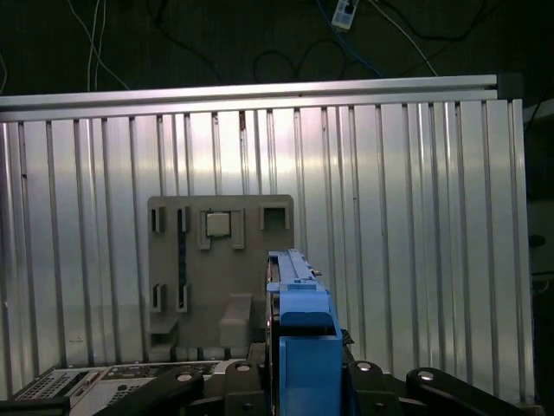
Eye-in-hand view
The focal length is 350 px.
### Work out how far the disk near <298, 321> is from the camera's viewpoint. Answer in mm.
Approximately 119 mm

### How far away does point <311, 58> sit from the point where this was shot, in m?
Approximately 1.32 m

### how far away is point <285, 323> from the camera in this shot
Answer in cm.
Approximately 12 cm

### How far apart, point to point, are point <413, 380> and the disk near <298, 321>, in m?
Approximately 0.04 m

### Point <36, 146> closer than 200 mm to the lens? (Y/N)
N

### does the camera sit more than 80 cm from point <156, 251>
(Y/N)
N

